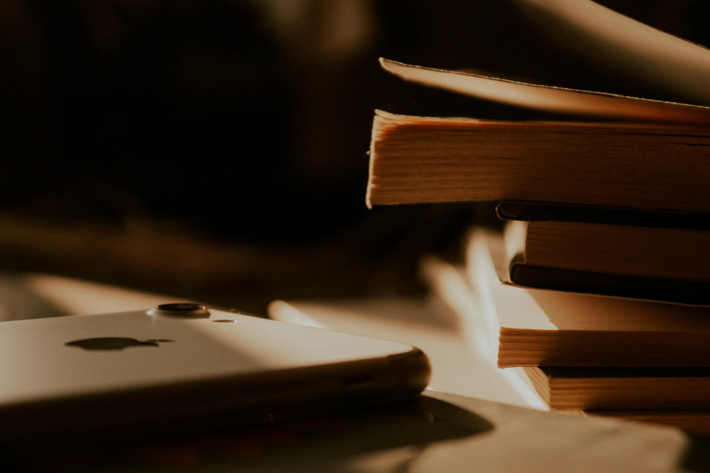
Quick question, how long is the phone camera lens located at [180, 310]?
0.011m

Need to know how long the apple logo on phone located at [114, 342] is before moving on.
0.017m

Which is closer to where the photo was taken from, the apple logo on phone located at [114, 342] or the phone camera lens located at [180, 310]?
the apple logo on phone

